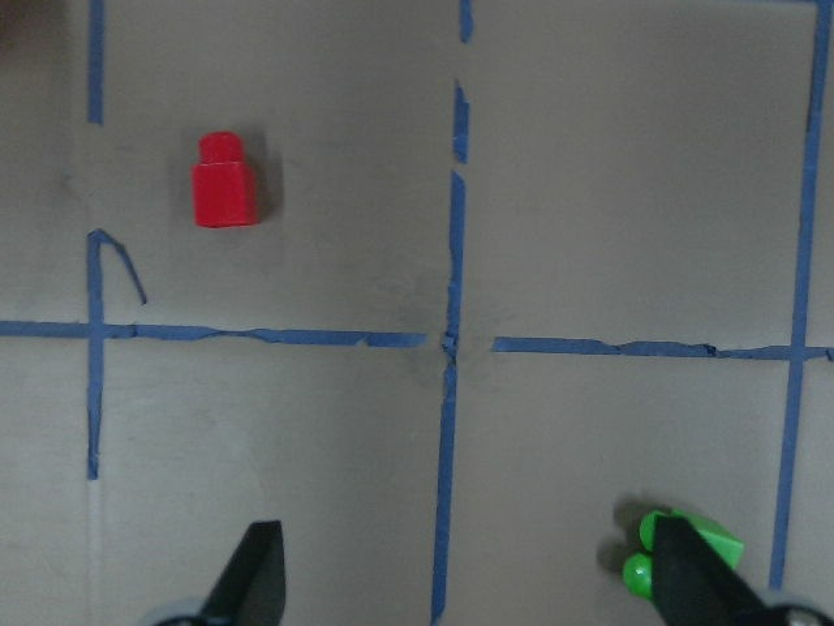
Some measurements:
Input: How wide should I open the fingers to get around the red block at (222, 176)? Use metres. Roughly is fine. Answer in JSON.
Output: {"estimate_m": 0.04}
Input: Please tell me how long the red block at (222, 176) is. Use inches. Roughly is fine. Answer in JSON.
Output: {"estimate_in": 2}
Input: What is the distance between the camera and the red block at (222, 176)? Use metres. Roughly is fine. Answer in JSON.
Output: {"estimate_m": 0.37}
